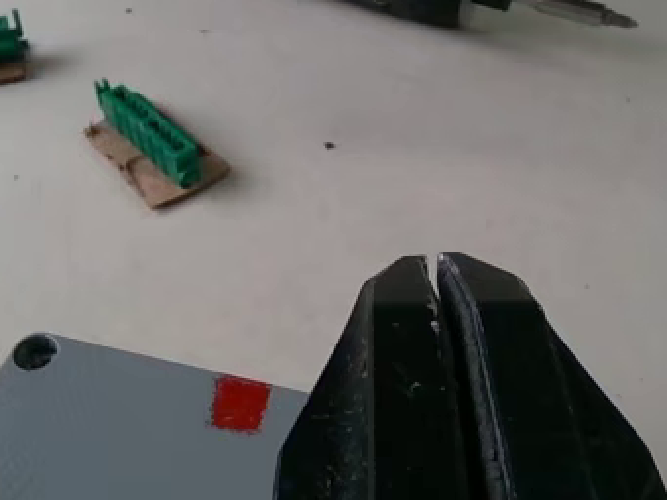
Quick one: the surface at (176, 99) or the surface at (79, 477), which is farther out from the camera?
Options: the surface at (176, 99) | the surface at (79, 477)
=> the surface at (176, 99)
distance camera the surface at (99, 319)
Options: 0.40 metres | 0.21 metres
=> 0.21 metres
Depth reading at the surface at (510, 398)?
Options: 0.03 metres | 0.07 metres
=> 0.07 metres
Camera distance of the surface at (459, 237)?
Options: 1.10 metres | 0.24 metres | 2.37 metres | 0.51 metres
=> 0.24 metres
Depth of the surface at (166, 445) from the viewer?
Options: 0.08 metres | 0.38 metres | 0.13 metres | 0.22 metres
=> 0.13 metres
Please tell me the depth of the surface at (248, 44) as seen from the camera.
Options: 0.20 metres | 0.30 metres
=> 0.30 metres
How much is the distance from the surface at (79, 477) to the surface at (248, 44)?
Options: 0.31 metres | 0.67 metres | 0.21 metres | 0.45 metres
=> 0.21 metres
